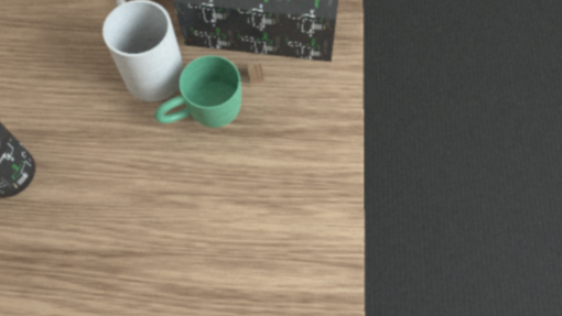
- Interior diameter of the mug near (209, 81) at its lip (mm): 67
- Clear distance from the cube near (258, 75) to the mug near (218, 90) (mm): 18
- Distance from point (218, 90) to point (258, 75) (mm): 54
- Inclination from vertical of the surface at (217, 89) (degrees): 90
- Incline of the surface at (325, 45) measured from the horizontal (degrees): 90
